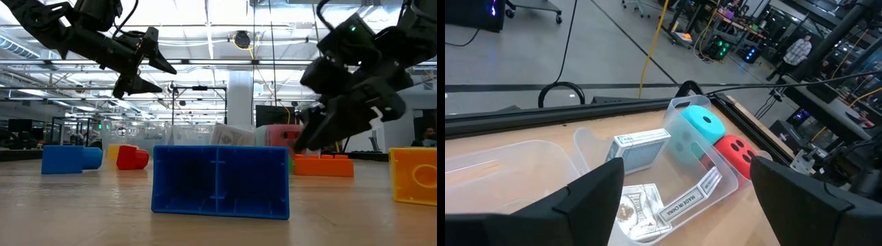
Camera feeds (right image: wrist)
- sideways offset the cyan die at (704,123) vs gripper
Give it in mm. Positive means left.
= -56
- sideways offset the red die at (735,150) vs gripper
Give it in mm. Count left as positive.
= -102
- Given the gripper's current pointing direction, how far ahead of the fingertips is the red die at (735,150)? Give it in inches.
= 8.9
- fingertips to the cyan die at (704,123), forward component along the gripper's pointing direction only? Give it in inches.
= 10.2
